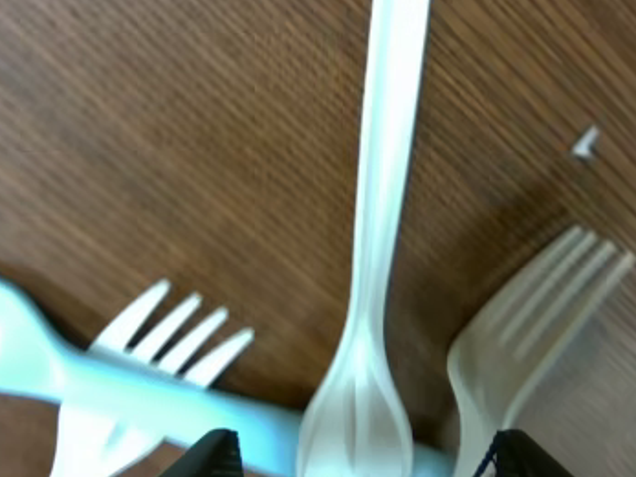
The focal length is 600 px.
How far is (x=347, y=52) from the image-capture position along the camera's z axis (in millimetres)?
123

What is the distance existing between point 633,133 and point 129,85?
0.364ft

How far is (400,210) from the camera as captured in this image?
0.133 m

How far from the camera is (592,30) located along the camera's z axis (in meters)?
0.124

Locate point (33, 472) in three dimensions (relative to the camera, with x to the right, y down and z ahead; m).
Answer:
(-0.069, 0.057, 0.150)

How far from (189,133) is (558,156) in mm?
82

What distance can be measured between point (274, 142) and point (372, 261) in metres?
0.034

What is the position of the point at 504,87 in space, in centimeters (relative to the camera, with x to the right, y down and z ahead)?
(4.1, -3.3, 12.7)

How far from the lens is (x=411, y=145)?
0.425 ft

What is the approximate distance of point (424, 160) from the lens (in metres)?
0.131

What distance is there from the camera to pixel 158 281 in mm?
136

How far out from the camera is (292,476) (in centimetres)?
14.4

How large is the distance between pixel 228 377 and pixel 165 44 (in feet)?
0.248

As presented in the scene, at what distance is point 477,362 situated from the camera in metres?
0.142

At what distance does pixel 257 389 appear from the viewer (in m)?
0.146

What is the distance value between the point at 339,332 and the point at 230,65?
0.214 feet

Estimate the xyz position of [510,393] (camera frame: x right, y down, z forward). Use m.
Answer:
(0.047, 0.038, 0.142)

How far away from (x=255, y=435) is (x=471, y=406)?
5.3cm
